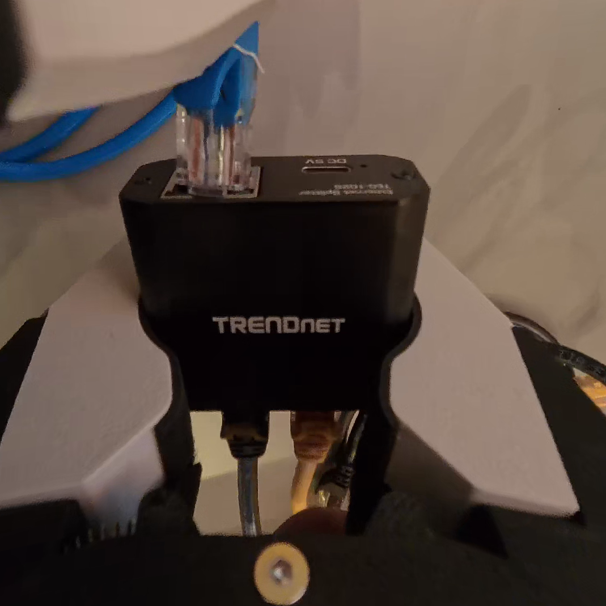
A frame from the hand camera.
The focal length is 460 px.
How far does the camera sit from the spot at (488,244)?
Approx. 0.221 m
What's the range from the camera to the spot at (518,296)?
Approx. 0.239 m
Of the spot at (598,352) and the spot at (486,305), which sits deeper in the scene?
The spot at (598,352)
which is deeper the spot at (16,88) or the spot at (500,372)
The spot at (500,372)
i need the depth for the spot at (414,314)
Approx. 0.095 m
What is the Euclidean distance between the spot at (598,352) and the spot at (518,296)?
Approx. 0.075 m
How far would I have to move to get from the spot at (488,244) to the spot at (414,314) in a straight line?
Approx. 0.145 m
